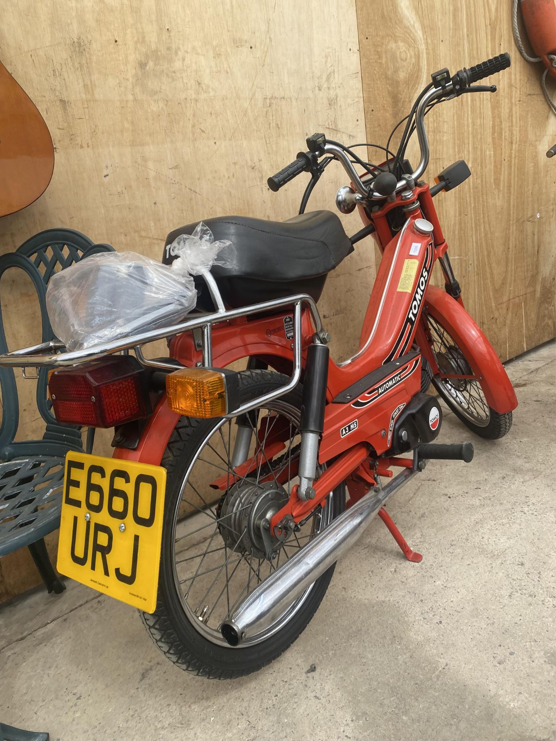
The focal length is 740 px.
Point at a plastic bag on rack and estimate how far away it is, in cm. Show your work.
Location: (129, 290)
Opposite edges: (51, 321), (233, 250)
Apparent size = √((233 − 51)² + (321 − 250)²) = 195 px
Actual size ≈ 33.3 cm
Distance from the camera = focal length × actual size / apparent size = 740 × 33.3 / 195 = 126.4 cm
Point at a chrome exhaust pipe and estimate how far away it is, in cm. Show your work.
Location: (305, 566)
Opposite edges: (225, 640), (414, 470)
Apparent size = √((414 − 225)² + (640 − 470)²) = 254 px
Actual size ≈ 49.0 cm
Distance from the camera = focal length × actual size / apparent size = 740 × 49.0 / 254 = 142.8 cm
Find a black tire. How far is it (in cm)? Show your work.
Location: (170, 599)
Opposite edges: (214, 677), (241, 373)
Apparent size = √((241 − 214)² + (677 − 373)²) = 305 px
Actual size ≈ 56.4 cm
Distance from the camera = focal length × actual size / apparent size = 740 × 56.4 / 305 = 136.8 cm
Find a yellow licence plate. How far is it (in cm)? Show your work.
Location: (112, 526)
Opposite edges: (100, 456), (125, 602)
Apparent size = √((125 − 100)² + (602 − 456)²) = 148 px
Actual size ≈ 25.8 cm
Distance from the camera = focal length × actual size / apparent size = 740 × 25.8 / 148 = 129.0 cm
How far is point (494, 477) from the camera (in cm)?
211.8
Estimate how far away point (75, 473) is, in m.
1.36
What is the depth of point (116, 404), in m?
1.25
